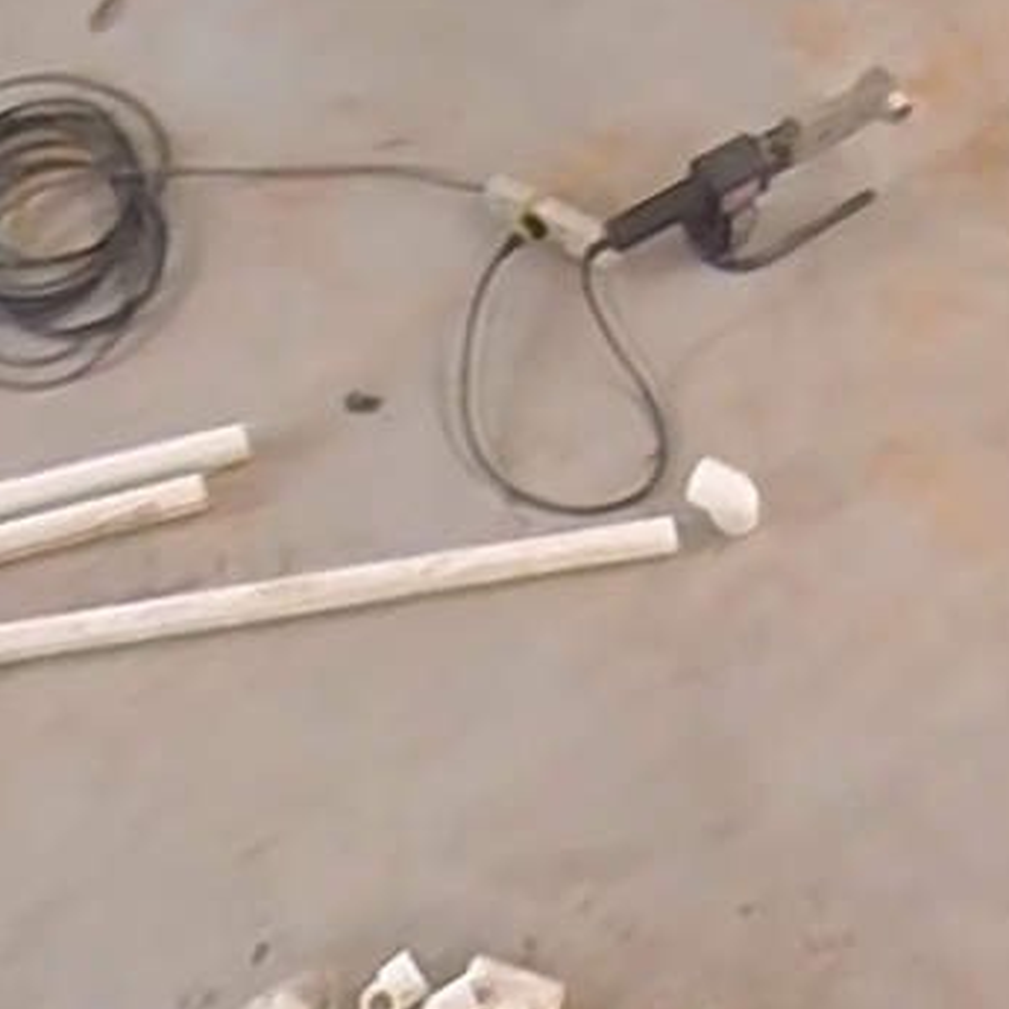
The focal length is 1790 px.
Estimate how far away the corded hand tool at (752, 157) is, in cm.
170.8
